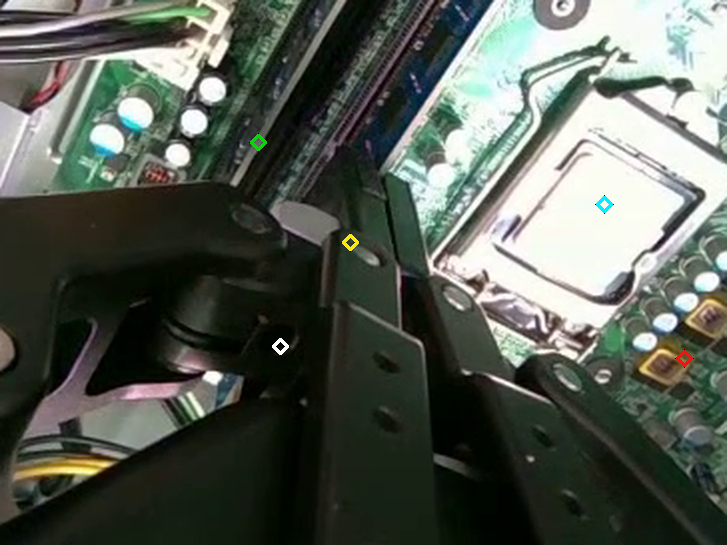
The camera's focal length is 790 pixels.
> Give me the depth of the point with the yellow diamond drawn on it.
From where the picture was taken, the point with the yellow diamond drawn on it is about 12.1 centimeters away.
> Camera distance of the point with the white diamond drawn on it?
From the lens, the point with the white diamond drawn on it is about 11.0 centimeters away.
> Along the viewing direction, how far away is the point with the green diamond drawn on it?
From the viewpoint of this photo, the point with the green diamond drawn on it is 16.5 centimeters away.
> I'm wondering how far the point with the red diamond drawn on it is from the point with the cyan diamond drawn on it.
A straight line from the point with the cyan diamond drawn on it to the point with the red diamond drawn on it would be 5.4 centimeters long.
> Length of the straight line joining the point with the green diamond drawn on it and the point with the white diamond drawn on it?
As the crow flies, the point with the green diamond drawn on it to the point with the white diamond drawn on it is 6.8 centimeters.
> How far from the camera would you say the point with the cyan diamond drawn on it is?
The depth of the point with the cyan diamond drawn on it is 19.3 centimeters.
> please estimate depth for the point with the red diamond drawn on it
The range from the camera to the point with the red diamond drawn on it is 21.7 centimeters.
